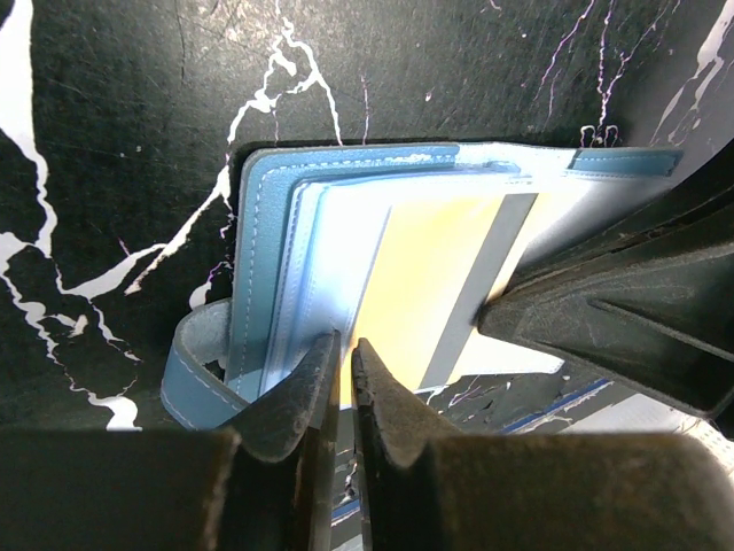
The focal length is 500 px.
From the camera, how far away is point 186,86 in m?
0.088

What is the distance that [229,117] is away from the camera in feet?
0.313

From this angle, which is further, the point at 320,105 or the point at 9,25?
the point at 320,105

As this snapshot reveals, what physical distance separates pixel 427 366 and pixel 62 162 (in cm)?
13.5

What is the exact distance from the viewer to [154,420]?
0.464ft

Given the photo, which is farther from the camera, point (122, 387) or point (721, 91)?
point (721, 91)

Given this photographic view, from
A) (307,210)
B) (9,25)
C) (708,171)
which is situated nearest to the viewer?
(9,25)

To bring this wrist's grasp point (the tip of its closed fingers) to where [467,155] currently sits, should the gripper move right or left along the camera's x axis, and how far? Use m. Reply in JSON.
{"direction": "right", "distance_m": 0.034}

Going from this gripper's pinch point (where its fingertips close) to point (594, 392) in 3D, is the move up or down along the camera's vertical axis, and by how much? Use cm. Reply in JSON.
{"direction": "down", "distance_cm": 6.8}

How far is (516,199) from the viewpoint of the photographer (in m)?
0.148

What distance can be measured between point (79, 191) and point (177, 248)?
0.079 feet

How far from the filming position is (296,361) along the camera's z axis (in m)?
0.143

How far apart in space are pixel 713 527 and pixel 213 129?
3.68 inches

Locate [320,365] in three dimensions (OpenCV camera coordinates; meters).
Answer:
(-0.011, 0.020, 0.112)

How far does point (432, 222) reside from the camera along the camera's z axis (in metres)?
0.135

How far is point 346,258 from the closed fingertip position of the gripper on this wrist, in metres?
0.032

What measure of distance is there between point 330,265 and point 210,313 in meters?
0.032

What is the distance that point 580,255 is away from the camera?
0.164m

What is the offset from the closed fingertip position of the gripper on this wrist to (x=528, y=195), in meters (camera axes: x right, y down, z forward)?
(0.055, -0.043, 0.000)

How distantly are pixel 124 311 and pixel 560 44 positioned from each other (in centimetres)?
12.6

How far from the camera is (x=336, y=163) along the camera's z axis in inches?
4.39

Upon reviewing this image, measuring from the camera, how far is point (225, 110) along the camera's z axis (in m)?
0.094

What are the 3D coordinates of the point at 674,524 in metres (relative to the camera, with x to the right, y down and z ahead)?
(0.019, 0.015, 0.030)

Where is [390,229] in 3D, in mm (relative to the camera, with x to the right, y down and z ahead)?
(6, -12, 129)

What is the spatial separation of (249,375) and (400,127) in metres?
0.079

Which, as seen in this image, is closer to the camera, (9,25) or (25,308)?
(9,25)

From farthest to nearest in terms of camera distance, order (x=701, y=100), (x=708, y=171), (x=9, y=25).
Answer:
(x=701, y=100)
(x=708, y=171)
(x=9, y=25)
